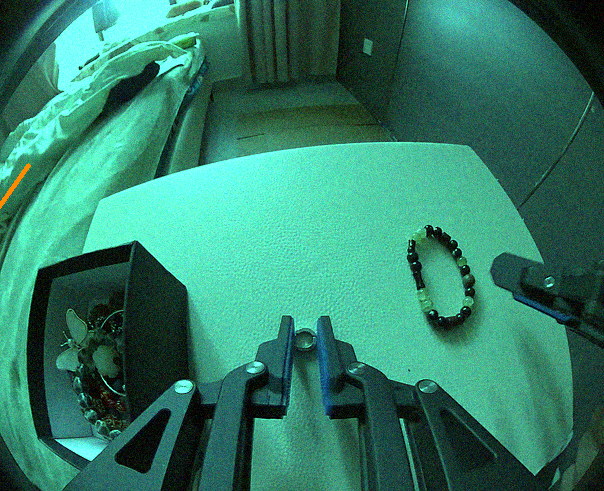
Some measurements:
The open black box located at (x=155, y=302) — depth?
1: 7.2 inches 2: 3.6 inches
2
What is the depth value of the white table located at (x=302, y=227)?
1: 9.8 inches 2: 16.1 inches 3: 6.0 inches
3
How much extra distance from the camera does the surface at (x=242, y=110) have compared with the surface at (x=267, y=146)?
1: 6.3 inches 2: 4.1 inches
1
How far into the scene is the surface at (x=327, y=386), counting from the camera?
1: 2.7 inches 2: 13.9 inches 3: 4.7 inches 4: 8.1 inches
1
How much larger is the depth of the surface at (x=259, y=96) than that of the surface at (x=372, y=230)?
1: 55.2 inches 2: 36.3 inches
2
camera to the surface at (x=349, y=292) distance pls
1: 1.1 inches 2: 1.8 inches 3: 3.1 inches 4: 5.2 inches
4
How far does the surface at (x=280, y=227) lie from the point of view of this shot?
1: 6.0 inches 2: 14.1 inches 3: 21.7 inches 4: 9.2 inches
1
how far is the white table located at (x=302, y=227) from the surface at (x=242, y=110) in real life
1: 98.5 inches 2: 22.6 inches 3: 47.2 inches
3
